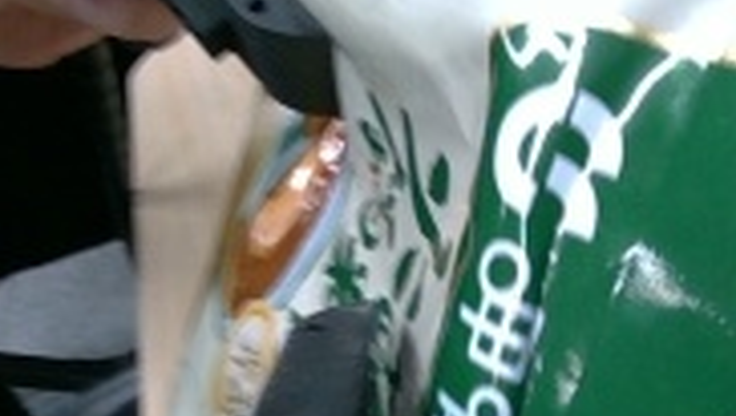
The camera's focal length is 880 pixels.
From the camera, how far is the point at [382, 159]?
13 cm
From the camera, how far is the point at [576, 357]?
7 cm
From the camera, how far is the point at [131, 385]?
134 cm
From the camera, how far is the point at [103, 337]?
139 cm
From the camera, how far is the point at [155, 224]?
37 cm
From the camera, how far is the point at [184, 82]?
45 cm
